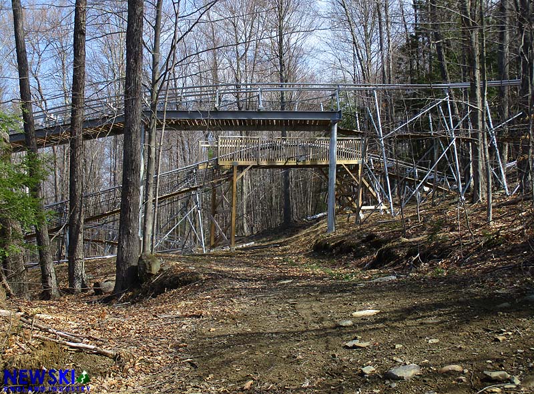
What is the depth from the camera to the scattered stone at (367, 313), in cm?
568.4
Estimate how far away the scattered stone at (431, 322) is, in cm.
500.0
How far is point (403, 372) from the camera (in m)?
3.82
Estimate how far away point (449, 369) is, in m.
3.79
